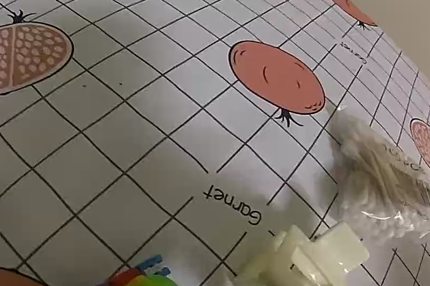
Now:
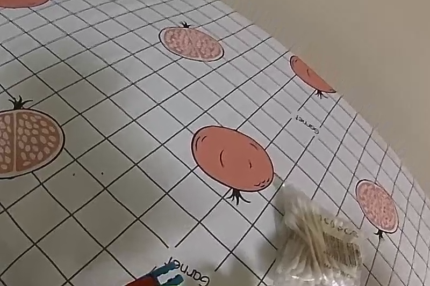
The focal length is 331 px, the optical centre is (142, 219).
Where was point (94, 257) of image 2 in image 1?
[110, 184]
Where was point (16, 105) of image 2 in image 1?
[16, 20]
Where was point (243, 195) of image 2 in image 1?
[293, 117]
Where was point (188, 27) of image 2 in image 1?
out of view
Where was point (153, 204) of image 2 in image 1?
[187, 119]
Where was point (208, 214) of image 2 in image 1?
[255, 135]
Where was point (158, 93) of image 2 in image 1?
[185, 5]
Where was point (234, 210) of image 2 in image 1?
[285, 132]
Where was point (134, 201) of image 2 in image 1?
[161, 116]
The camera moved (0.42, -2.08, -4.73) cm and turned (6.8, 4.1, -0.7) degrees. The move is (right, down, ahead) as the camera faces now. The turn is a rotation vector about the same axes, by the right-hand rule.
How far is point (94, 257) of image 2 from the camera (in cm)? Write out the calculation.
Same point in image 1: (110, 184)
Lens distortion: small
Without the rotation = (110, 184) rotated by (-6.8, -4.1, 0.7) degrees = (86, 223)
Shift in y = 223 - 257 = -34 px
Pixels from centre = 223 - 219 = 4 px
Depth = (focal length × move down - pixels from centre × move ahead) / shift = (331 × (-2.08) - 4 × (-4.73)) / (-34) = (-688.48 - (-18.92)) / (-34) = -669.56 / (-34) = 19.7 cm
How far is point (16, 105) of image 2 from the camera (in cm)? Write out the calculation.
Same point in image 1: (16, 20)
Lens distortion: too large to triangulate
Estimated depth ≈ 22.3 cm
